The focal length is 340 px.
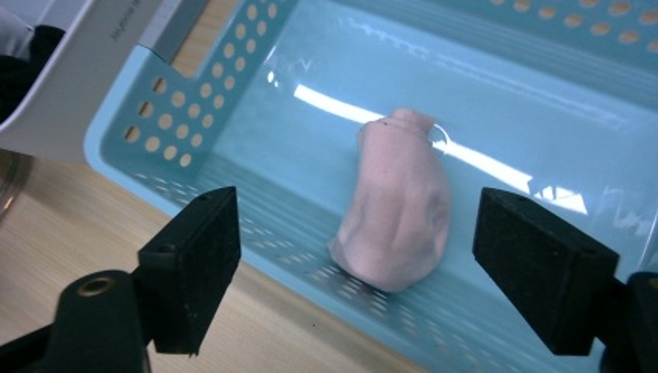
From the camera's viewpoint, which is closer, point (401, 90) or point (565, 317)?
point (565, 317)

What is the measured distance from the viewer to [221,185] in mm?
239

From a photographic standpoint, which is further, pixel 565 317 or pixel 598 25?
pixel 598 25

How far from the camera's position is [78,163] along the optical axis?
0.247m

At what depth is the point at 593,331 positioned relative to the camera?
6.8 cm

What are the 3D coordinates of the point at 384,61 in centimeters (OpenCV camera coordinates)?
(3.9, -8.7, 23.6)

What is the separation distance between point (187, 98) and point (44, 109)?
81 millimetres

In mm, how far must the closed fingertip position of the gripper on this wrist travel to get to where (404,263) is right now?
64

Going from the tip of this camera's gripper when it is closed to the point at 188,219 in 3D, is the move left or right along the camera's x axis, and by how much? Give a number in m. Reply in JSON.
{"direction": "left", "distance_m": 0.040}

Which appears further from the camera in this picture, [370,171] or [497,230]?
[370,171]

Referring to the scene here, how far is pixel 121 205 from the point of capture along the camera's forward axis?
25.1 cm

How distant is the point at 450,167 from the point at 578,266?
0.155 metres

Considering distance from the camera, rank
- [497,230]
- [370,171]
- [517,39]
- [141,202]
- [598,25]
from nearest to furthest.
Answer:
[497,230] → [370,171] → [598,25] → [517,39] → [141,202]

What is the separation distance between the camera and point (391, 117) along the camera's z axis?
18.5cm

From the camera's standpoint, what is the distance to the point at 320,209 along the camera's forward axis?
0.224m

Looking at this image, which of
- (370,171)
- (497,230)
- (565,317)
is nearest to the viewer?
(565,317)

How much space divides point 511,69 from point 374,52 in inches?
3.56

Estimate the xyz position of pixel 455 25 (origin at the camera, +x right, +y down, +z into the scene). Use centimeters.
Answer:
(8.6, -10.9, 22.8)

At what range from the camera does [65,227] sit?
0.841 feet

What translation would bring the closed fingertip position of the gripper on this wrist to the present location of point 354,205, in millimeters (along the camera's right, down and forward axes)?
(4, 4, 60)

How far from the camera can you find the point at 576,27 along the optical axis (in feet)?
0.648

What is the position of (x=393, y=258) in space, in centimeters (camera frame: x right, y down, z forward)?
(3.1, 3.4, 15.9)

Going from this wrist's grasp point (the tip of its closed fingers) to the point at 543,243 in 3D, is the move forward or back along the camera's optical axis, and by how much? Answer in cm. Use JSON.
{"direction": "back", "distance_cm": 4.0}

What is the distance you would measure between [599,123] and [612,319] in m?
0.188

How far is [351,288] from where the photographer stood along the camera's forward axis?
0.531ft

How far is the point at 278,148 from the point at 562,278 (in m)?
0.194
